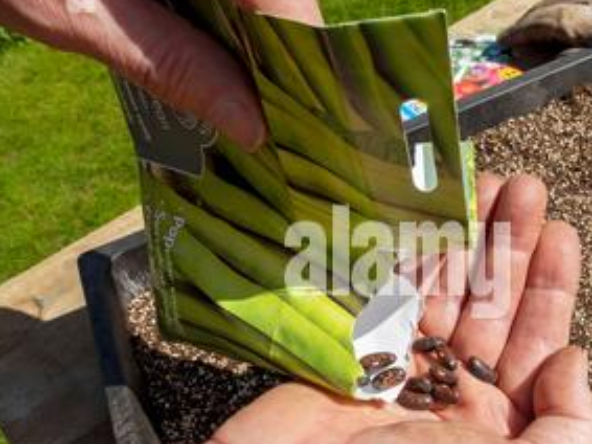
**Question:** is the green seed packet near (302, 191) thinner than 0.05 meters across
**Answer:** no

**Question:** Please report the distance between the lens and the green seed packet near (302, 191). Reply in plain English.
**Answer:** The camera sees the green seed packet near (302, 191) at a depth of 0.429 meters.

